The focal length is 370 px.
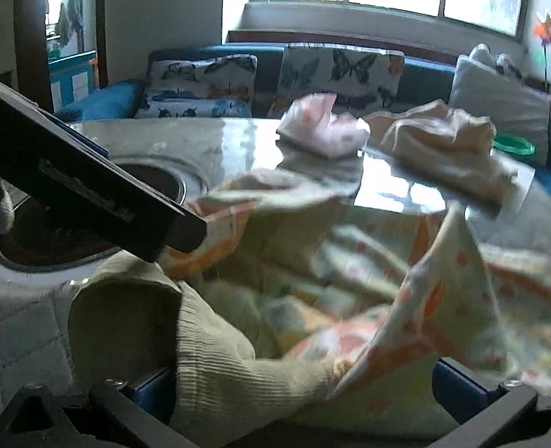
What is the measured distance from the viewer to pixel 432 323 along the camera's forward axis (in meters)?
0.203

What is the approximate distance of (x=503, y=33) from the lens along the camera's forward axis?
2200 mm

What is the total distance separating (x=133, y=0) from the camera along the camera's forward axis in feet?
6.269

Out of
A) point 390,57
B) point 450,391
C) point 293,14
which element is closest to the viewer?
point 450,391

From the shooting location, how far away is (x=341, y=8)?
232.5 cm

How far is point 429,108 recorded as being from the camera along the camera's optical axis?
57.6 centimetres

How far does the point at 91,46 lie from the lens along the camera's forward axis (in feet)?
12.808

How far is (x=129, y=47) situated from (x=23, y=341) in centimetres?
235.4

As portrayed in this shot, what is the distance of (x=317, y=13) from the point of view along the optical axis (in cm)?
237.0

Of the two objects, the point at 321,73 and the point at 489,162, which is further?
the point at 321,73

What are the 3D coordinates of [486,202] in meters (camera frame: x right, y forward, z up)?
(0.269, 0.419, 0.034)

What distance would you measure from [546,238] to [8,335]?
0.553 m

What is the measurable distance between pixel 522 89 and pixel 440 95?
49.0cm

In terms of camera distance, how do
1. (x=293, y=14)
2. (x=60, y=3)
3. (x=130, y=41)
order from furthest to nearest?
(x=60, y=3), (x=293, y=14), (x=130, y=41)

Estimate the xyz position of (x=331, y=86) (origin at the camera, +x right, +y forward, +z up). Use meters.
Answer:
(0.274, 1.804, 0.716)

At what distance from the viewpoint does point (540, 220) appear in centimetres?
39.3

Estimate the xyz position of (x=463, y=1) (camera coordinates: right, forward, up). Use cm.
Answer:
(138.6, 222.3, 179.7)

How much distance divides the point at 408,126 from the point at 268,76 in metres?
1.562

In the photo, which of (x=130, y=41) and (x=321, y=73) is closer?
(x=321, y=73)

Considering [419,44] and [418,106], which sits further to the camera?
[419,44]

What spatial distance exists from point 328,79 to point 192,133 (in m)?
1.399

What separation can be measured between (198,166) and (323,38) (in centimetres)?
207.5

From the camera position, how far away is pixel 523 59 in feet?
7.156
